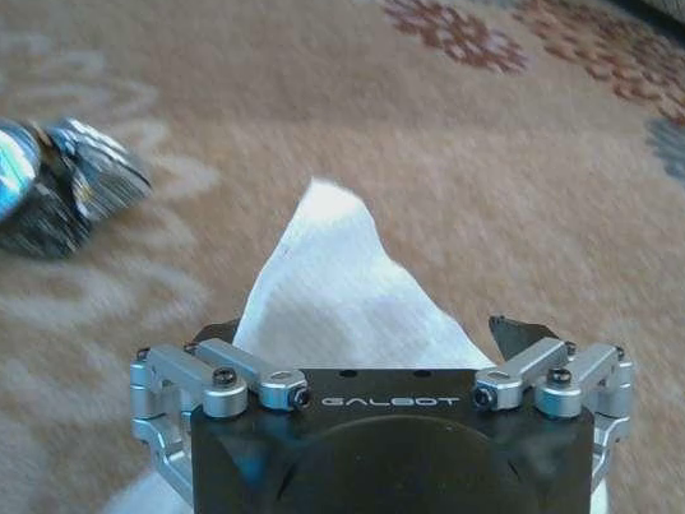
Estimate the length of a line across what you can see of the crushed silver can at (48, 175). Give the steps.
Actual size ≈ 6.4 cm
Opposite edges: (48, 125), (48, 258)
Apparent size = 258 − 125 = 133 px
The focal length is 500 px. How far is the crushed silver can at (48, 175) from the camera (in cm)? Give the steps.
Depth = focal length × actual size / apparent size = 500 × 6.4 / 133 = 24.1 cm
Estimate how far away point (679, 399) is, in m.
0.291
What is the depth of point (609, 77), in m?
0.728
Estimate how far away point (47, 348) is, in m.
0.209
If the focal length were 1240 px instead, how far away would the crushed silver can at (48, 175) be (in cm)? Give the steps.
Depth = focal length × actual size / apparent size = 1240 × 6.4 / 133 = 59.7 cm
